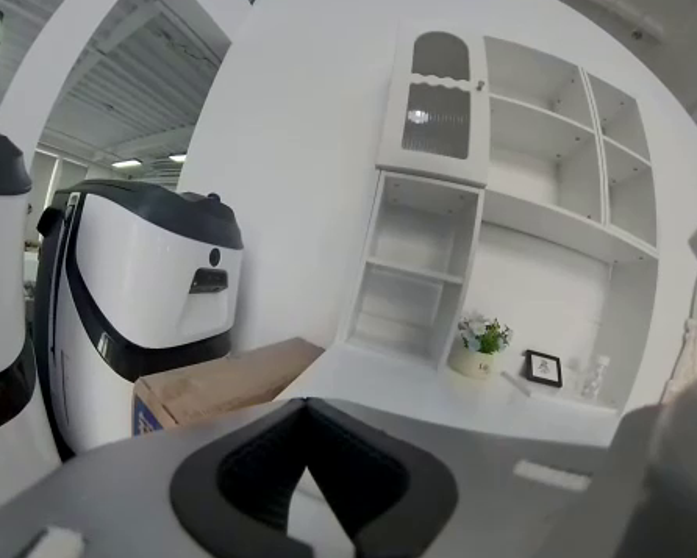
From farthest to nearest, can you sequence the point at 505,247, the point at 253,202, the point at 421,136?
1. the point at 253,202
2. the point at 505,247
3. the point at 421,136

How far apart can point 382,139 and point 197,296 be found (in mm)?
678

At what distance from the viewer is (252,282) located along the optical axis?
955mm

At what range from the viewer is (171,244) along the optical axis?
1.460 feet

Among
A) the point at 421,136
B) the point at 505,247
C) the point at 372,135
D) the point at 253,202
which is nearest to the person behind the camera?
the point at 421,136

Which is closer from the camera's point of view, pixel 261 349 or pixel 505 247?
pixel 261 349

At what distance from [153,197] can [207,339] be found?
0.44 m

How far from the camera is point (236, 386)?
40.7 centimetres

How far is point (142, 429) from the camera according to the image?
27.8 centimetres

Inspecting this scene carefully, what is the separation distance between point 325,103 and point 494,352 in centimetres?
115.8

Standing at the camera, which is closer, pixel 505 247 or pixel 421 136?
pixel 421 136

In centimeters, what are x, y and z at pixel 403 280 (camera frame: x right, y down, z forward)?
(19.9, 0.5, 84.8)

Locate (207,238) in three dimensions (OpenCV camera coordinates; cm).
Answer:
(-37.5, -11.3, 55.5)

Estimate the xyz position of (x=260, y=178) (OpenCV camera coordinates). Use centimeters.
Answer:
(-38.8, -46.0, 97.1)

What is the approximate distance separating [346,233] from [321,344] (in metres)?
0.43

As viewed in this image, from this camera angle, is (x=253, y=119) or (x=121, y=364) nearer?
(x=121, y=364)

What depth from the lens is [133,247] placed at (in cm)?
38.3

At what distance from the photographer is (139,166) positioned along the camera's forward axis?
3253 mm

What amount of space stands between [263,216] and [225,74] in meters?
1.09

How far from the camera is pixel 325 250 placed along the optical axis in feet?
2.94

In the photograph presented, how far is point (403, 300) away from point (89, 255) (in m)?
0.94

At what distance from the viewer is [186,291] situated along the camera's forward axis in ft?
1.66

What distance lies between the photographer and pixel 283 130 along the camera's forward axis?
95.7 cm
